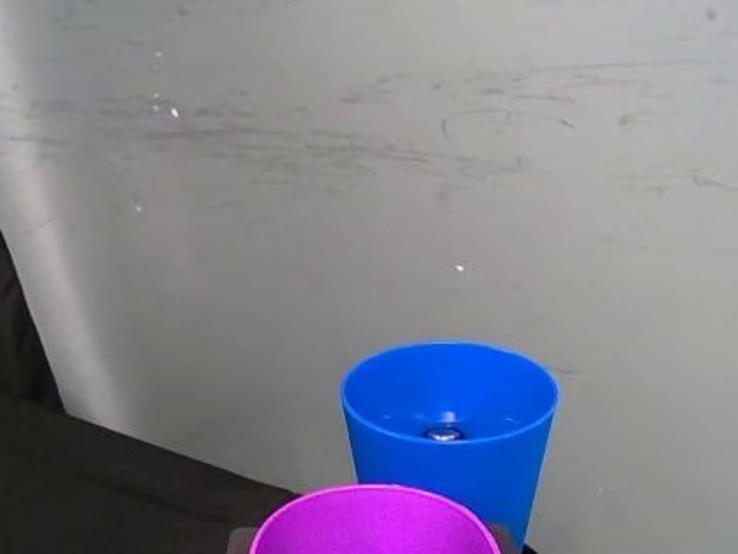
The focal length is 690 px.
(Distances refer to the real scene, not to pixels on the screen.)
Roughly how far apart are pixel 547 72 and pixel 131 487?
427 mm

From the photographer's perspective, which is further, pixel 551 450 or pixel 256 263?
pixel 256 263

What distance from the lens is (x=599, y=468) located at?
0.649m

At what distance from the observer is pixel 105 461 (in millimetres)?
459

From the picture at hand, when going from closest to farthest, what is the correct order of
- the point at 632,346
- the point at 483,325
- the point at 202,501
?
the point at 202,501 < the point at 632,346 < the point at 483,325

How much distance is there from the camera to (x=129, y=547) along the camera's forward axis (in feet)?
1.256

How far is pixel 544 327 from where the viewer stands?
619mm

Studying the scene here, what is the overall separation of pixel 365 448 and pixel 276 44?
50.9 centimetres

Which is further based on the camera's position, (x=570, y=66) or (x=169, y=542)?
(x=570, y=66)

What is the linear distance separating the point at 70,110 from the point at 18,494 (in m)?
0.508

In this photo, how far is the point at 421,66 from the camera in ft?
1.915

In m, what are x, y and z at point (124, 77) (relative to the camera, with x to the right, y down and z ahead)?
(-0.264, -0.215, 0.735)

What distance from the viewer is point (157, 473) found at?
0.444 m

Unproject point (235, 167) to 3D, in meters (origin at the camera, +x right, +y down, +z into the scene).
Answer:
(-0.139, -0.112, 0.710)

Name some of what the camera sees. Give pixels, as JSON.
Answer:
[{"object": "blue cup", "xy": [448, 428]}]

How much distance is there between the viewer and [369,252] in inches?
26.54

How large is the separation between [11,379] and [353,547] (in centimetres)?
83.5

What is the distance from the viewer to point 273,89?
2.150 feet
